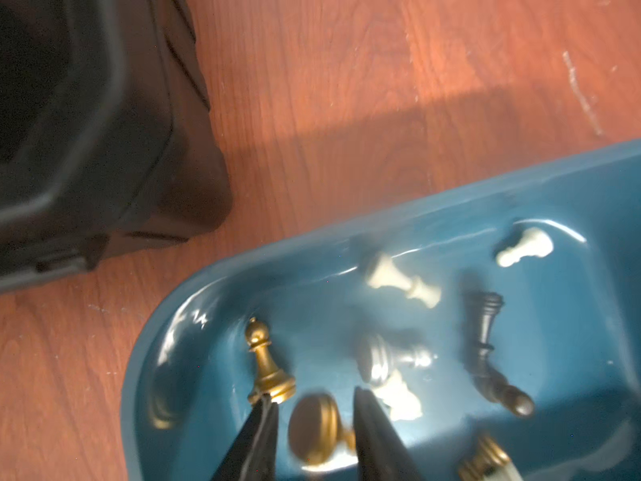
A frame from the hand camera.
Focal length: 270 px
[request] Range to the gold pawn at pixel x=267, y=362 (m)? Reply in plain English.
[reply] The range from the camera to the gold pawn at pixel x=267, y=362 is 0.141m.
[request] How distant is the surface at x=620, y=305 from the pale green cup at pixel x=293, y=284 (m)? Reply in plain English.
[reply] This image doesn't seem to have a pale green cup in it.
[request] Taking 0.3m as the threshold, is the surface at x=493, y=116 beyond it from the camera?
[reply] no
